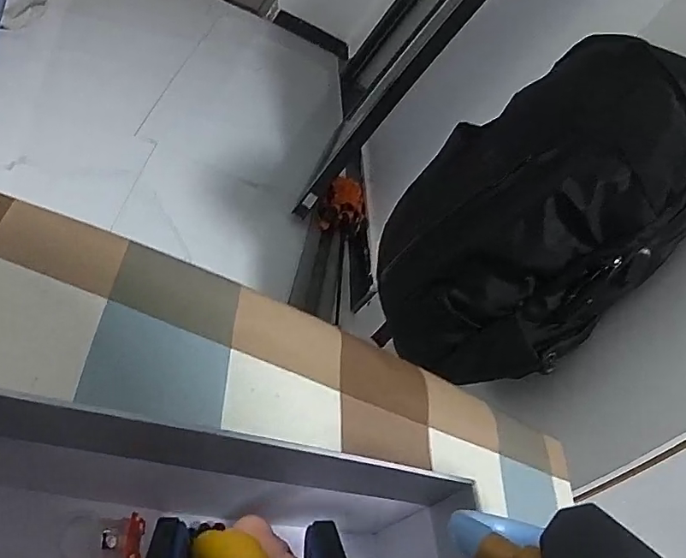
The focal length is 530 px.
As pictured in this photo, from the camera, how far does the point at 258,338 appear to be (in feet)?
0.854

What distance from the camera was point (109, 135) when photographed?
0.992 metres

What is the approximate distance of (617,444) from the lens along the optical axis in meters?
0.439

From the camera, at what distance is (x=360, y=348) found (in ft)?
0.993

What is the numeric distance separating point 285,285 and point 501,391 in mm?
498

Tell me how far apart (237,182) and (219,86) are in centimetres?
46.0

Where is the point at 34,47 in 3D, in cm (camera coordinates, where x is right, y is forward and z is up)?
(-71.2, 107.5, 63.4)

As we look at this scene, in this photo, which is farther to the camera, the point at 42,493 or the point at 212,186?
the point at 212,186

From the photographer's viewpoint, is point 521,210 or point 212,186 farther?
point 212,186

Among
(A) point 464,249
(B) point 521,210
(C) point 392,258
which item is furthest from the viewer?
(C) point 392,258

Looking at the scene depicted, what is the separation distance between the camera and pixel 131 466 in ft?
0.464

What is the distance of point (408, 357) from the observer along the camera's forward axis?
1.877 feet

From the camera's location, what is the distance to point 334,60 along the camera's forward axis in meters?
2.224

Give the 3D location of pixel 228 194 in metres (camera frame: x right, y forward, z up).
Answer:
(-0.230, 1.079, 0.181)

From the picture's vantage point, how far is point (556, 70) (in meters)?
0.523

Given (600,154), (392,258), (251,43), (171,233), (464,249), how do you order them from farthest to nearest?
(251,43)
(171,233)
(392,258)
(464,249)
(600,154)

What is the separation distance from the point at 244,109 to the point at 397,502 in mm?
1347

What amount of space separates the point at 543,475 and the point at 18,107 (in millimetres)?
1086

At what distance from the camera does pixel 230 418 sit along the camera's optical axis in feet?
0.718

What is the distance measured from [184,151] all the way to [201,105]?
24.7 cm

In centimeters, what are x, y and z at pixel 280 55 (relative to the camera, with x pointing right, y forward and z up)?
(-19.5, 188.5, 86.4)

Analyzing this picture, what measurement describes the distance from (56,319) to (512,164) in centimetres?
44.1
